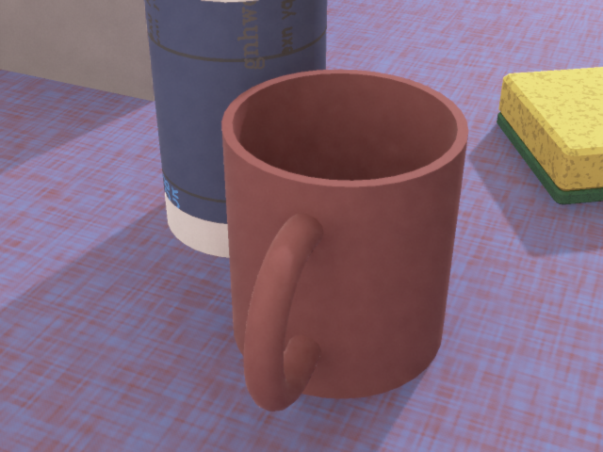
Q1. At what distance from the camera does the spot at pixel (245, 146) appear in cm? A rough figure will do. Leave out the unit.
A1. 26

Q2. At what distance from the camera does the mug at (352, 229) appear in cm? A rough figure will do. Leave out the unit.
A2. 22

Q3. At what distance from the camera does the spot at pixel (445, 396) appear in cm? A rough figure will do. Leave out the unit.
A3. 26

